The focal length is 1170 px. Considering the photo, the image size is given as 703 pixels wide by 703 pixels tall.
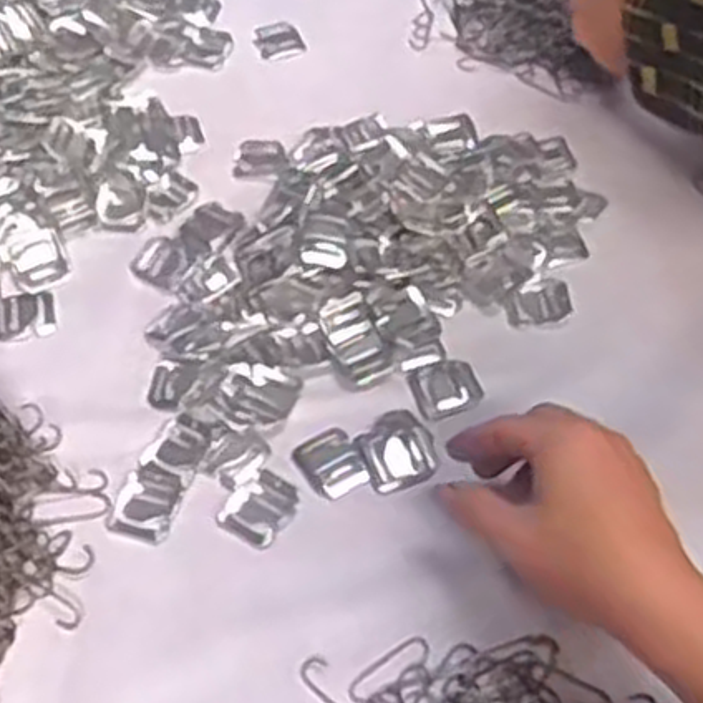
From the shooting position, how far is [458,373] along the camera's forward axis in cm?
62.0

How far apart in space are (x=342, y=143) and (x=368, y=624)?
12.32 inches

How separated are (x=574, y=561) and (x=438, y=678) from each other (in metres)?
0.098

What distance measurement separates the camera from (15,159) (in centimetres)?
68.8

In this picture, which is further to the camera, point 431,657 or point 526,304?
point 526,304

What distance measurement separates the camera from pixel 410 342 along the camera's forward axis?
24.60 inches

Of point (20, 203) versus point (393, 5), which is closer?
point (20, 203)

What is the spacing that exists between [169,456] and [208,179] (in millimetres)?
202

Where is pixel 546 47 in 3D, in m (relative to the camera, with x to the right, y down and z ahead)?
(0.131, -0.204, 0.779)

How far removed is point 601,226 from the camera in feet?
2.243

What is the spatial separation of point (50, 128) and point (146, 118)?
0.063 metres

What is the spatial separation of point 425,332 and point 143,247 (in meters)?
0.174

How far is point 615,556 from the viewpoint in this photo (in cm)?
45.5

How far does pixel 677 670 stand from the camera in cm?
43.9

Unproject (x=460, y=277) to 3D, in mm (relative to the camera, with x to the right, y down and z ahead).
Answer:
(61, -42, 655)

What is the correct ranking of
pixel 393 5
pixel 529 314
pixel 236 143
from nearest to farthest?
1. pixel 529 314
2. pixel 236 143
3. pixel 393 5

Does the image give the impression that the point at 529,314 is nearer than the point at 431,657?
No

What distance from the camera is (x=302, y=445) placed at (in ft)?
1.957

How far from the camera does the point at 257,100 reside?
0.762m

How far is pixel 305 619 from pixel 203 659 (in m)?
0.049

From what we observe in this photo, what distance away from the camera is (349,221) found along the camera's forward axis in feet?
2.168

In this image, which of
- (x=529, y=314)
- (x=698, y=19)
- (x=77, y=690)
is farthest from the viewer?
(x=529, y=314)

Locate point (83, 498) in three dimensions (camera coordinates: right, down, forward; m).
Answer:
(-0.131, 0.072, 0.574)
